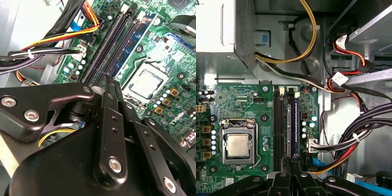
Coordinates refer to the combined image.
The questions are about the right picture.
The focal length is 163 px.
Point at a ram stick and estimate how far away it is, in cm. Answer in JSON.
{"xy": [295, 122], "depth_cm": 22.8}
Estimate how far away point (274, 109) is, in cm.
23.6
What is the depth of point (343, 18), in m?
0.20
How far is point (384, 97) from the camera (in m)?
0.18
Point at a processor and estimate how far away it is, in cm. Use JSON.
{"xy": [238, 146], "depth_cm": 23.1}
